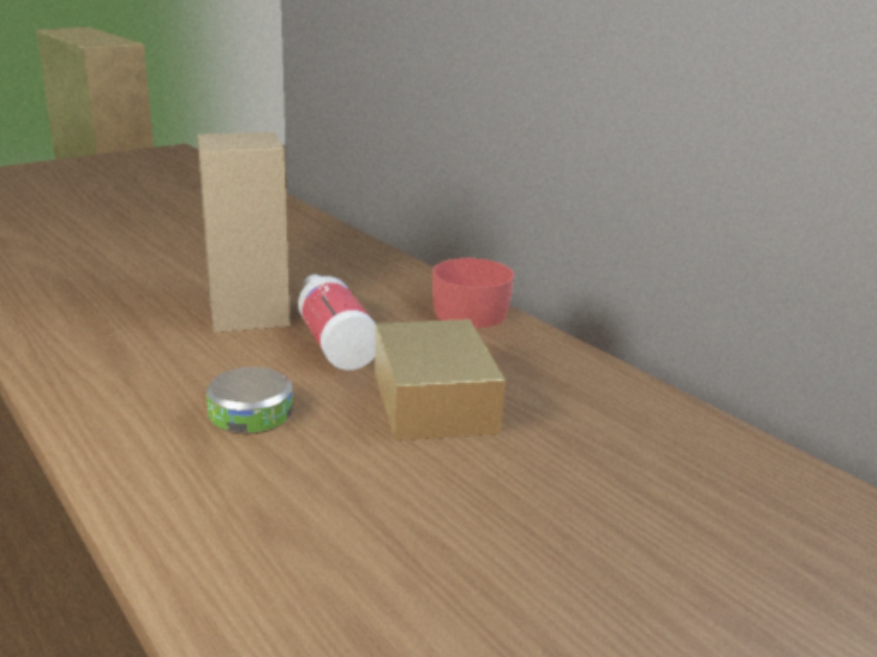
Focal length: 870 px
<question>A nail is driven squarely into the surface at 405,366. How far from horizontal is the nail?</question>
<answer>~90 degrees.</answer>
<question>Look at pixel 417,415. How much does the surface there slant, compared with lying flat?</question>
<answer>~90 degrees.</answer>
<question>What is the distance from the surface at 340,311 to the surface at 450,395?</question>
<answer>~0.194 m.</answer>
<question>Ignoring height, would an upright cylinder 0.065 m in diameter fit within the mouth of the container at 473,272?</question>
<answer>Yes.</answer>
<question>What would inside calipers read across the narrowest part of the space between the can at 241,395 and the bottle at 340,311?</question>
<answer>~0.074 m.</answer>
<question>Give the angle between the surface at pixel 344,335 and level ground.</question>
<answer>~90 degrees.</answer>
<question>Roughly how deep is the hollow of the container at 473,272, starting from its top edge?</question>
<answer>~0.054 m.</answer>
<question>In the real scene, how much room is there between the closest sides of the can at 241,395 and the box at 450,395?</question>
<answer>~0.095 m.</answer>
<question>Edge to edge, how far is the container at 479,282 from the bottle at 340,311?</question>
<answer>~0.107 m.</answer>
